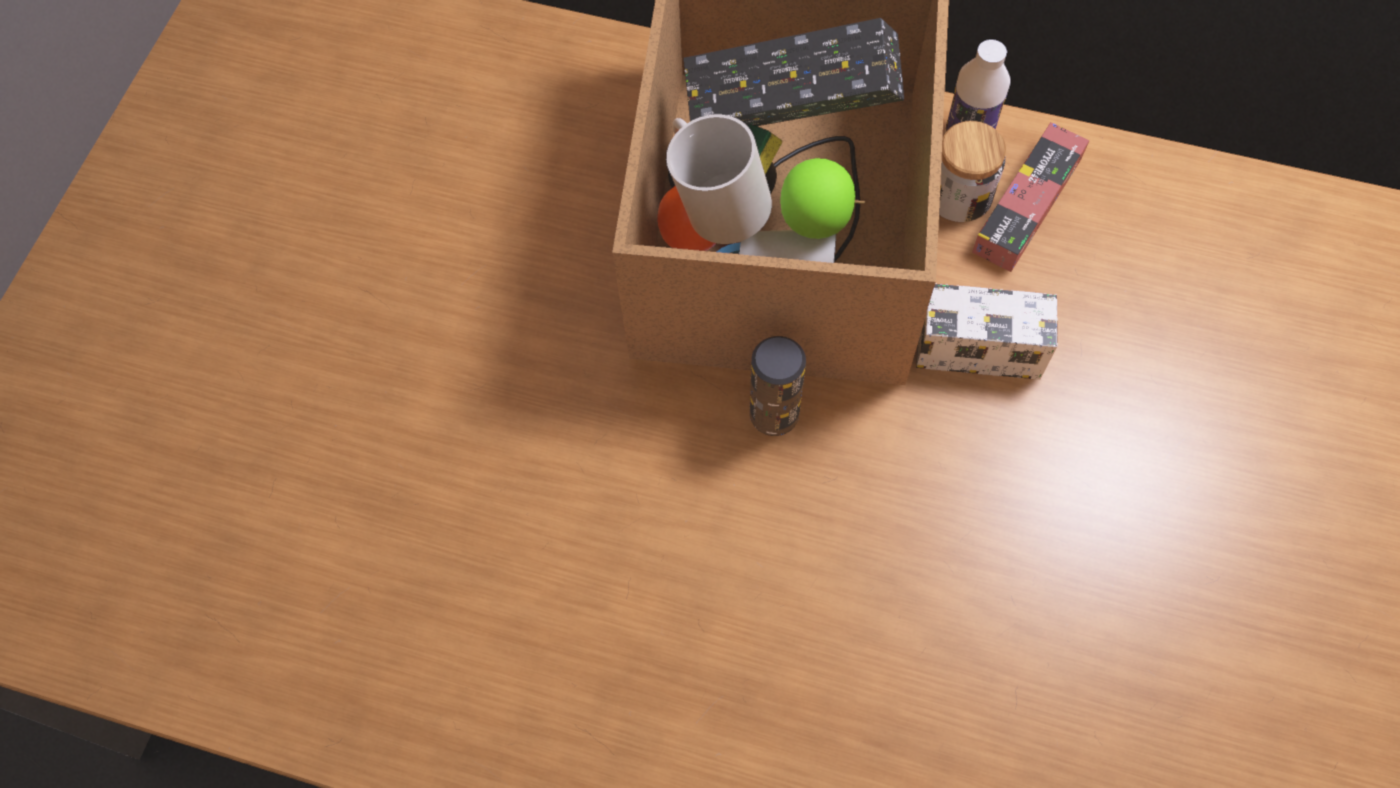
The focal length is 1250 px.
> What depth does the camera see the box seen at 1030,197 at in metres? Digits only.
1.40
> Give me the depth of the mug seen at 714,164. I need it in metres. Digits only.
1.29
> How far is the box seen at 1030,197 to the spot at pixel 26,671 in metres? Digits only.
1.16
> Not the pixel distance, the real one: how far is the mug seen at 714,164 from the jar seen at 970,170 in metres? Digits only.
0.28
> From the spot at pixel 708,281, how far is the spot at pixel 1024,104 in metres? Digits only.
0.91
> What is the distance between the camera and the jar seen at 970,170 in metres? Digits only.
1.35
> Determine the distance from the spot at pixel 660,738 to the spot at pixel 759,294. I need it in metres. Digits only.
0.43
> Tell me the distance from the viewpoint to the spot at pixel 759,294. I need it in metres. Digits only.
1.21
